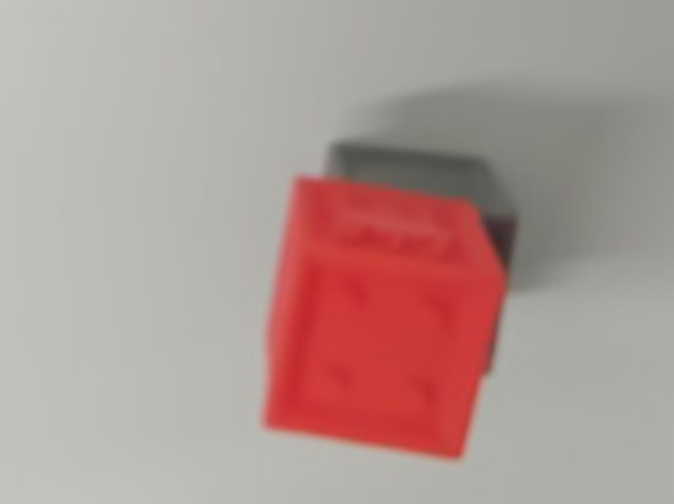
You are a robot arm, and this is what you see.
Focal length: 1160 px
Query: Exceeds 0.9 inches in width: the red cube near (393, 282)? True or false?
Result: True.
